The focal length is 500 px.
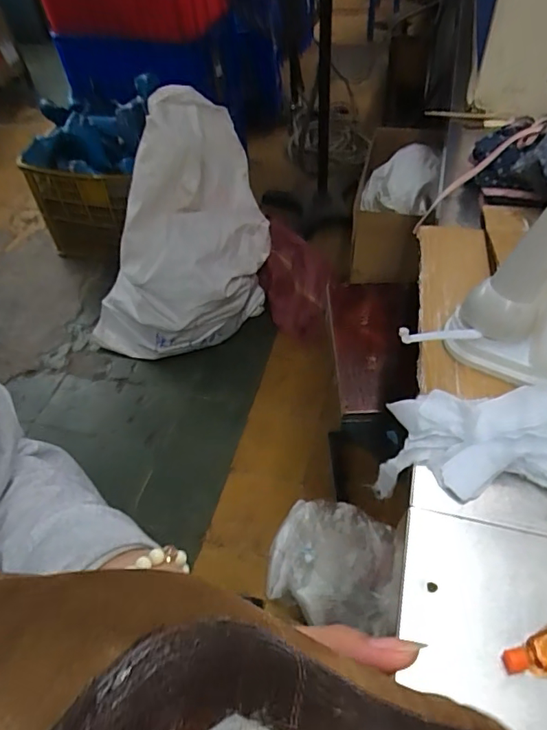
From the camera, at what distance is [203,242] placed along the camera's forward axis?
143.7 centimetres

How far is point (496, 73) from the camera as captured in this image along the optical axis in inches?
34.18

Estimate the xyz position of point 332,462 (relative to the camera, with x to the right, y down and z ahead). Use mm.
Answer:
(160, 266, 1359)

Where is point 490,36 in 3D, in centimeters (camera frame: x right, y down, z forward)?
(36.1, -54.5, 82.6)

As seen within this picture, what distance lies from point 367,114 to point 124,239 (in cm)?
177.3

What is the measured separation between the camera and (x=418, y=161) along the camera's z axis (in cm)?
137.4

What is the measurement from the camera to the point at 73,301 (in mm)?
1881

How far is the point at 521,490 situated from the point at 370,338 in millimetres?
460

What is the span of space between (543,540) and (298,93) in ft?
8.53

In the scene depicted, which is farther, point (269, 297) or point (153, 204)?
point (269, 297)

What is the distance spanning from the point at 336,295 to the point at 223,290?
562 mm

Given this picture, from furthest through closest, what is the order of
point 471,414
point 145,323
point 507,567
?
point 145,323
point 471,414
point 507,567

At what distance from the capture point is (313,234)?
6.568 ft

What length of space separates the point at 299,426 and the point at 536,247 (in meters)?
1.07

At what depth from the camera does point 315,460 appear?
1403 mm

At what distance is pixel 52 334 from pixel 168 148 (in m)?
0.82

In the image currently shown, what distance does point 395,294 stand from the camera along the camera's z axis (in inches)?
36.07

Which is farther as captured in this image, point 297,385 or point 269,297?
point 269,297

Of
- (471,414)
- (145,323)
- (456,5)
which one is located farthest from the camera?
(456,5)

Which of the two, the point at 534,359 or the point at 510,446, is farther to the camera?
the point at 534,359

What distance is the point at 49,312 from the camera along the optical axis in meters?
1.92

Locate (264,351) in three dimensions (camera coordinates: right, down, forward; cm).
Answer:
(-2.8, -4.5, 162.6)

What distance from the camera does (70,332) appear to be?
1725 mm
